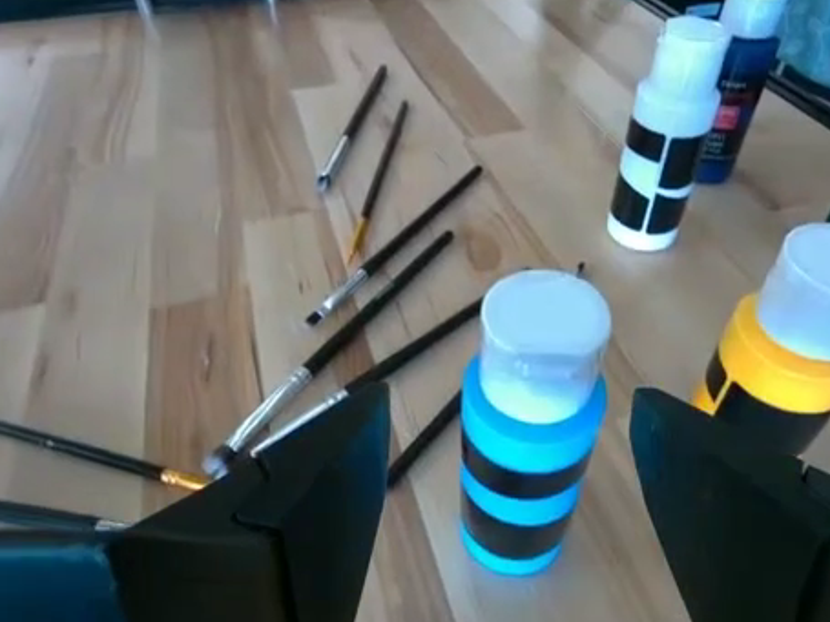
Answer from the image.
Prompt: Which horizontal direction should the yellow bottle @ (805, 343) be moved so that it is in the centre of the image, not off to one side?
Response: left

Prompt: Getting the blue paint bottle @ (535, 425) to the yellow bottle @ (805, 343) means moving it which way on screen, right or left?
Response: right

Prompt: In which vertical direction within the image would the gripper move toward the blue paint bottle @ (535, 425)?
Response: down

